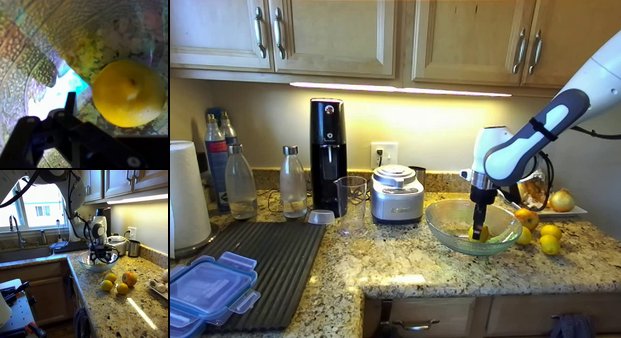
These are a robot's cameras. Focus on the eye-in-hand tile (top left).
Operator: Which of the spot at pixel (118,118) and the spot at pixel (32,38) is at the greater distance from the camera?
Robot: The spot at pixel (118,118) is farther.
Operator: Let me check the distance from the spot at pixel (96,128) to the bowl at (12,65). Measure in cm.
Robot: I'd say 7.5 cm.
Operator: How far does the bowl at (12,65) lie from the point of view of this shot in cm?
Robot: I'd say 12.4 cm.
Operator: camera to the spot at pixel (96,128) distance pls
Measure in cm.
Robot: Looks like 9.4 cm.
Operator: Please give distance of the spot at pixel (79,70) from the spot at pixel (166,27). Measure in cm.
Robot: About 9.9 cm, straight-line.
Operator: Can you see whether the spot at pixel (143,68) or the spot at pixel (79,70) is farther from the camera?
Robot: The farther one is the spot at pixel (79,70).
